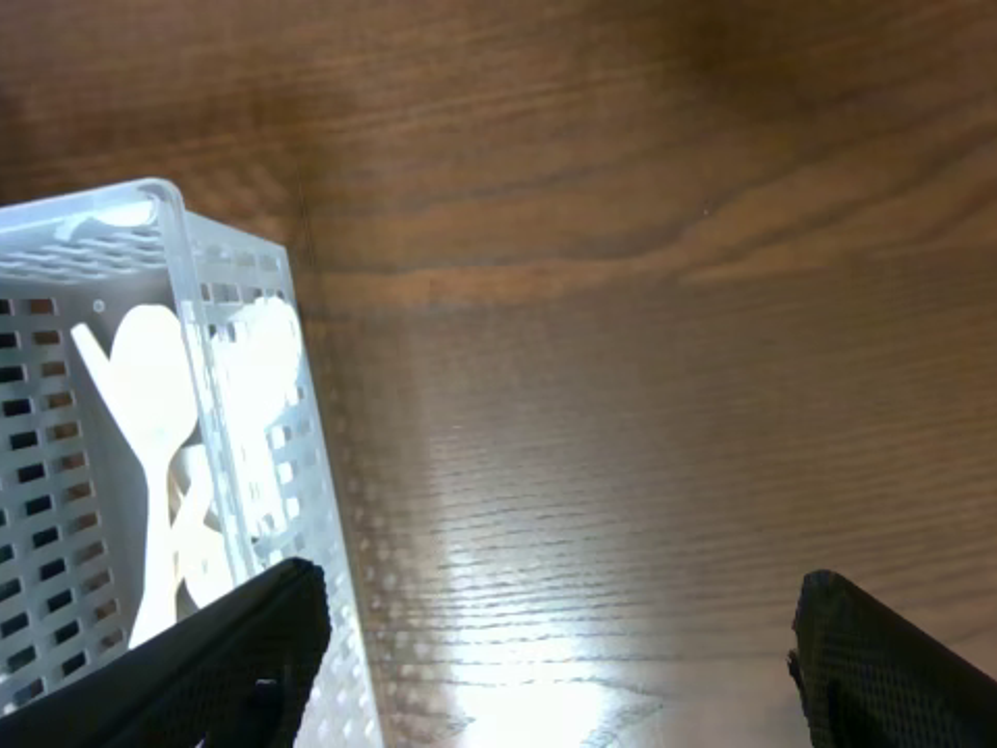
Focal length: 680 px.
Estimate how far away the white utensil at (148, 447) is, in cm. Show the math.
Physical size ≈ 11.4 cm
Endpoints: (124, 319), (174, 585)
Size in the image = √((174 - 124)² + (585 - 319)²) = 271 px
Distance from the camera = focal length × physical size / size in the image = 680 × 11.4 / 271 = 28.6 cm
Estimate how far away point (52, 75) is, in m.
0.287
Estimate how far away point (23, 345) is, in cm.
27.3
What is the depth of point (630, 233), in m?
0.275
